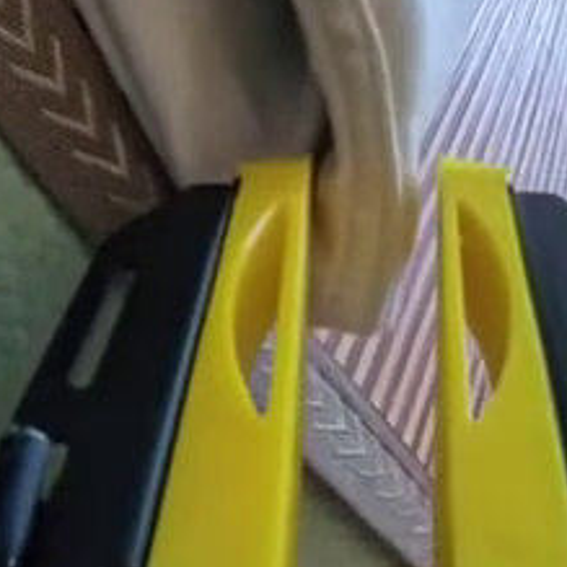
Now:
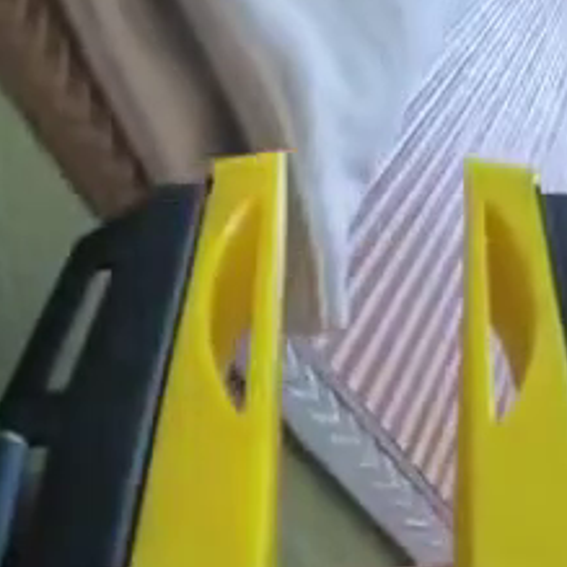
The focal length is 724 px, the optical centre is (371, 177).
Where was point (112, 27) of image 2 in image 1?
out of view
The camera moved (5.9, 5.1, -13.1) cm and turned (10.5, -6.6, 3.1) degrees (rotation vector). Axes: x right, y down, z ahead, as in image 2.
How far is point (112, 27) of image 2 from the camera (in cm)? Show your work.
Same point in image 1: out of view, so can't triangulate
Depth ≈ 37.4 cm
